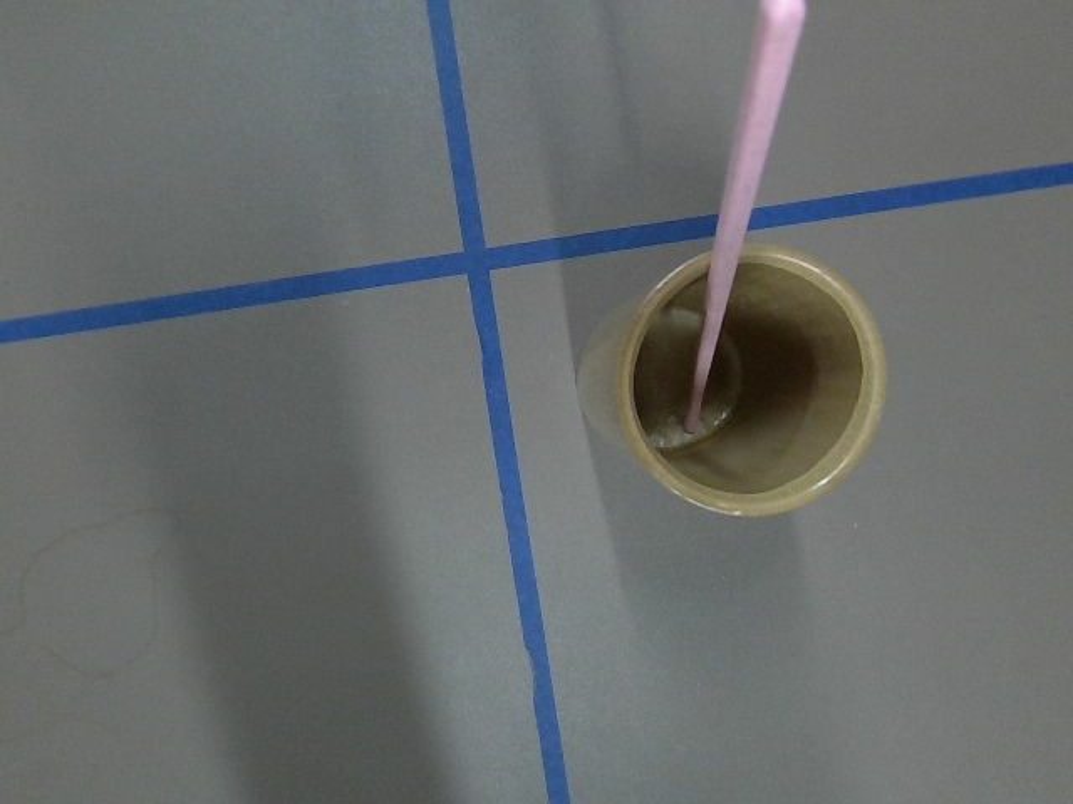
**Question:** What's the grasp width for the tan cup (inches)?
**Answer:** 3.2 inches

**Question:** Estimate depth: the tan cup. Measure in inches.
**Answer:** 11.4 inches

